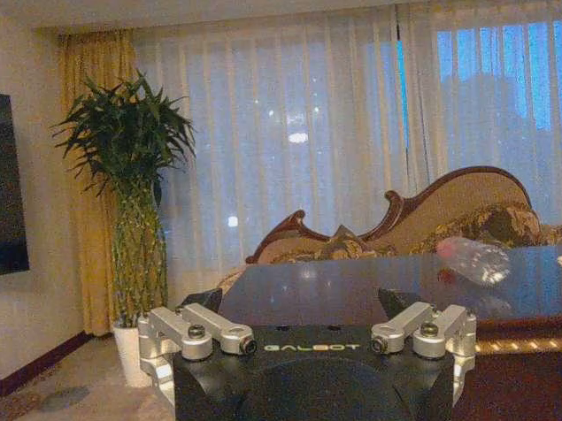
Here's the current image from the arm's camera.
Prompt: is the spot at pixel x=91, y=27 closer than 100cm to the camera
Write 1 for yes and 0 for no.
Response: 0

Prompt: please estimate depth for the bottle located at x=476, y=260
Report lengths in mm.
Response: I'd estimate 556mm.

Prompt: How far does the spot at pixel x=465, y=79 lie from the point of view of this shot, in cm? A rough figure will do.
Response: Estimated at 271cm.

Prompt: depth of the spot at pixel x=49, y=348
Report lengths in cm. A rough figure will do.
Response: The spot at pixel x=49, y=348 sits about 234cm away.

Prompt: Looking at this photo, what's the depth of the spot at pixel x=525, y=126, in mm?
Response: About 2698mm.

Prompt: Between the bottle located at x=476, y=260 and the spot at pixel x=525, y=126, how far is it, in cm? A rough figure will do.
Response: About 277cm, straight-line.

